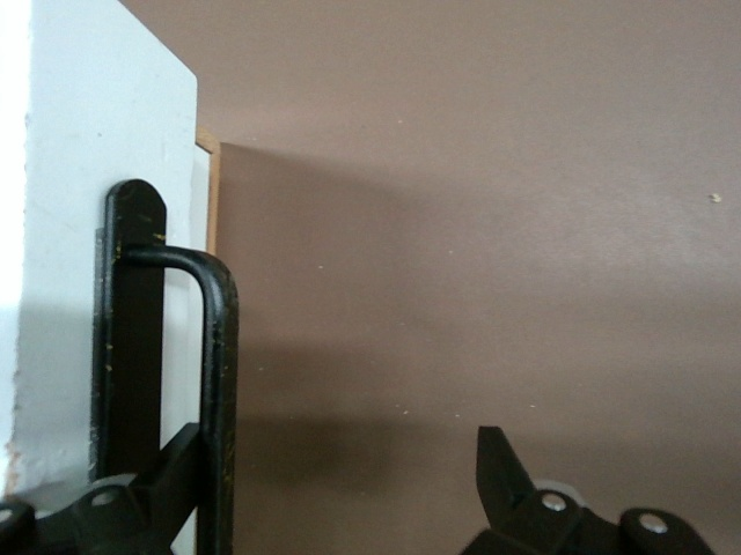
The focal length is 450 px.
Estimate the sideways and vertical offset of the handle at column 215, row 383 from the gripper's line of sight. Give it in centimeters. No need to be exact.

4 cm to the left, 3 cm up.

